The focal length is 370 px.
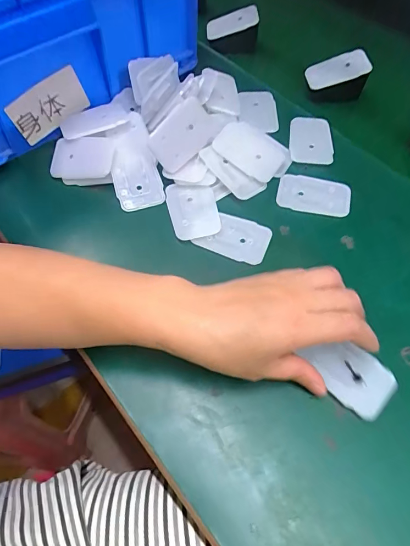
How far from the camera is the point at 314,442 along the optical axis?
0.836 feet

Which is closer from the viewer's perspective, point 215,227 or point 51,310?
point 51,310

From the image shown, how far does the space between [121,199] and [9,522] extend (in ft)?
0.991

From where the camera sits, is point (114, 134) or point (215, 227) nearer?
point (215, 227)

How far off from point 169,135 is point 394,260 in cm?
23.5

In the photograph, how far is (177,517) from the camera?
29.9 cm

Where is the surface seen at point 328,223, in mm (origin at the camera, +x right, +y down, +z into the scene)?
(117, -46, 351)

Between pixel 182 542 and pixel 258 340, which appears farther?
pixel 182 542

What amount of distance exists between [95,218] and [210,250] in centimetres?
11.9

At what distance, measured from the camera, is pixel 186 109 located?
35.5 cm

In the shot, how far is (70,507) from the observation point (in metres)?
0.315

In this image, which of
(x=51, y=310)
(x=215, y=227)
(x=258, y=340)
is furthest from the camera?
(x=215, y=227)

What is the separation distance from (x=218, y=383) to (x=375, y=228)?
204 mm

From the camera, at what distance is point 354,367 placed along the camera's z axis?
0.907 ft

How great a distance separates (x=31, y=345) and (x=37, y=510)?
0.163m

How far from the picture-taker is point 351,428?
258mm

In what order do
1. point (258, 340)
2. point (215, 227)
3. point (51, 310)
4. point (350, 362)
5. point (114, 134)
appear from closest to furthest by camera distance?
point (258, 340), point (51, 310), point (350, 362), point (215, 227), point (114, 134)

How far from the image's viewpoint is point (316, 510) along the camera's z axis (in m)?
0.236

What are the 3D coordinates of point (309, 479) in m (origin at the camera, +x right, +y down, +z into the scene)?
(0.069, 0.136, 0.244)

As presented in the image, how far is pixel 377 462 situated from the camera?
0.249 metres

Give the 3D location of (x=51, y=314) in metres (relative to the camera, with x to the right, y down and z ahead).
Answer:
(-0.104, 0.028, 0.252)

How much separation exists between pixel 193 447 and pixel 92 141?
0.295 meters

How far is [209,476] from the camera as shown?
0.246 metres
